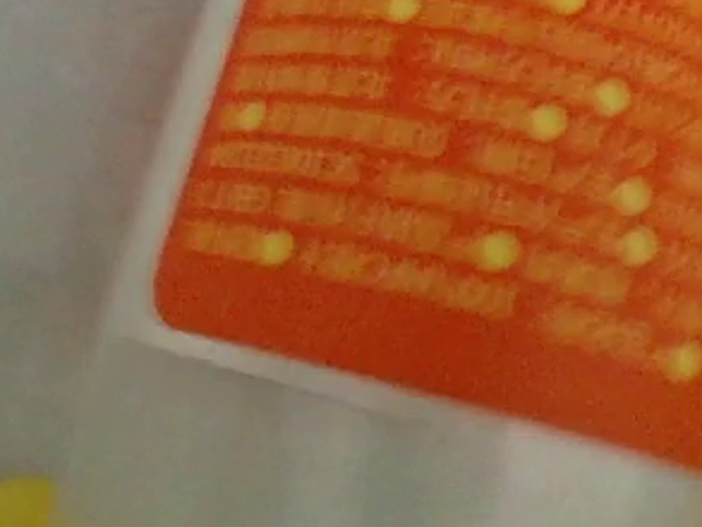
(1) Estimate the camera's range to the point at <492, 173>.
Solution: 2.5 inches
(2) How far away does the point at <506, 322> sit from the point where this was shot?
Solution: 2.5 inches
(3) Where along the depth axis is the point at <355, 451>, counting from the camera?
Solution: 2.7 inches
